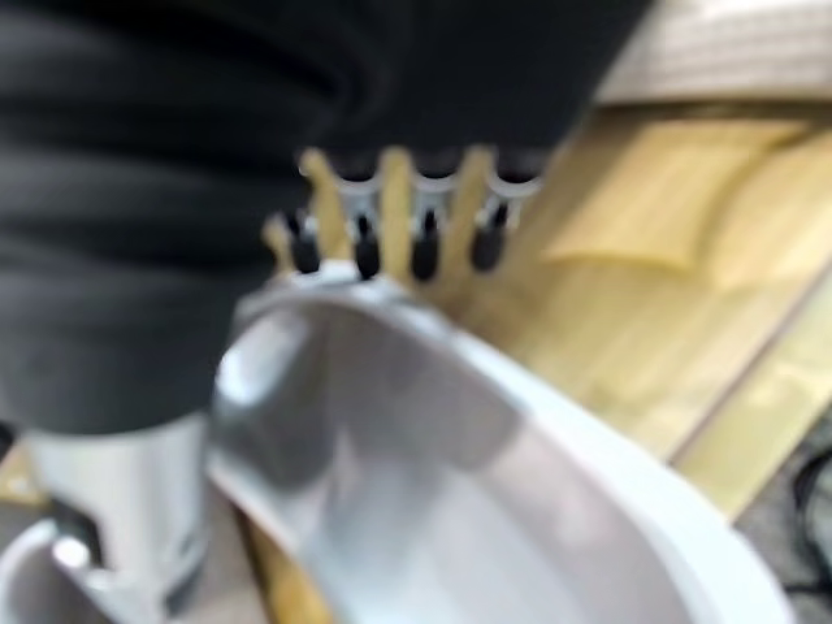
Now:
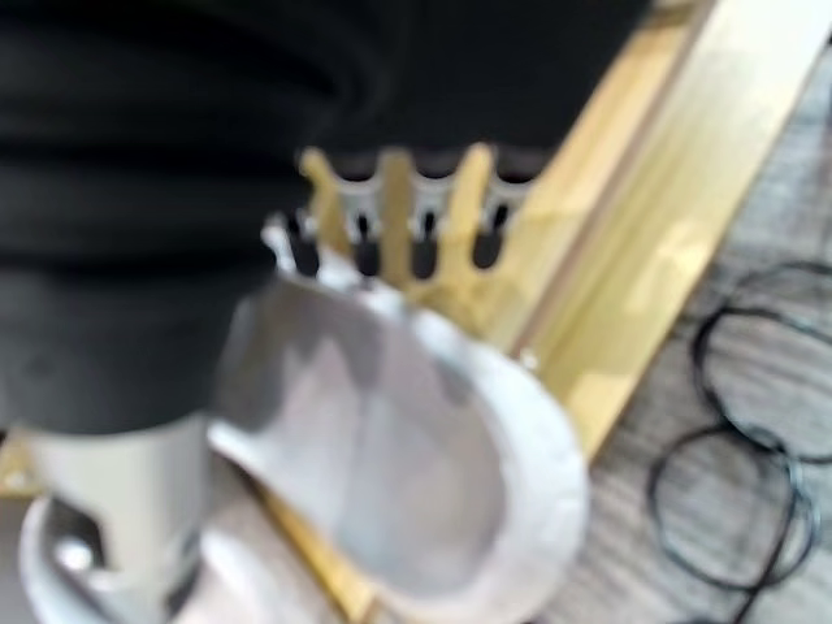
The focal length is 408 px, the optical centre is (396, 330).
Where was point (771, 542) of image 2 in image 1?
out of view
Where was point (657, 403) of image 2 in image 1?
hidden
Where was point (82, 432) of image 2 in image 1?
on the gripper
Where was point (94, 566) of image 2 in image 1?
on the gripper
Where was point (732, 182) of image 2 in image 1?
out of view
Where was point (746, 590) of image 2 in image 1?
out of view
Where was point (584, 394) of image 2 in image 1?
hidden
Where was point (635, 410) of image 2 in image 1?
hidden
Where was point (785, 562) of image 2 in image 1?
out of view
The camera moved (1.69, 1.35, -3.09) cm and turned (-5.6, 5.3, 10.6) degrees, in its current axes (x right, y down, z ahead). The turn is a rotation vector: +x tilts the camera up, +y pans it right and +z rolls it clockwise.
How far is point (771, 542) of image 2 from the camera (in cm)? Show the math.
Same point in image 1: out of view, so can't triangulate
Depth by eye ≈ 30.8 cm
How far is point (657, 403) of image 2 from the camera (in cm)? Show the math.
Same point in image 1: hidden, so can't triangulate
Depth by eye ≈ 38.1 cm
